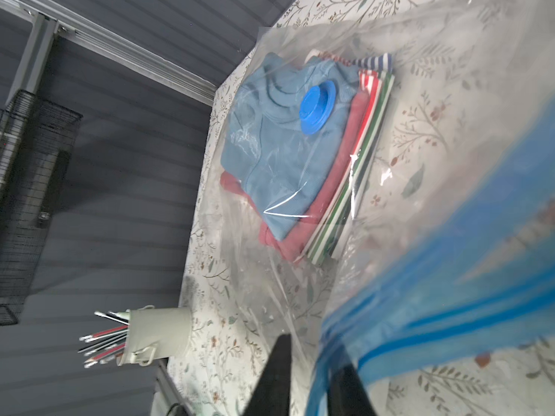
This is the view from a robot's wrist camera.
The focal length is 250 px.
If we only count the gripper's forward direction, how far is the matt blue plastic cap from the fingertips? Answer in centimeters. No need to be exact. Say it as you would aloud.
nineteen centimetres
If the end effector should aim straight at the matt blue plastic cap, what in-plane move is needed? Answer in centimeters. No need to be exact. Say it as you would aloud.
zero centimetres to the right, then six centimetres up
